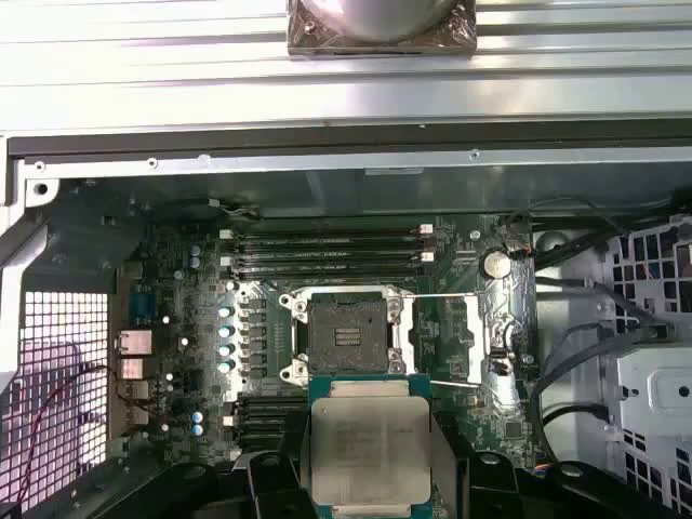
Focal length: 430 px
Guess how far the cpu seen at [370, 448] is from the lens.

154 mm

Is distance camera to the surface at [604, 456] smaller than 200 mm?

no

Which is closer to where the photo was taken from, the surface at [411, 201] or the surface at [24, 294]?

the surface at [24, 294]

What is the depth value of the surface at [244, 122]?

358 mm

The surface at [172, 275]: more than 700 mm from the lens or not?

no

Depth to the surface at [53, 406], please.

237 mm

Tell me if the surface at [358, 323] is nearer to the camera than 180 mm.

no

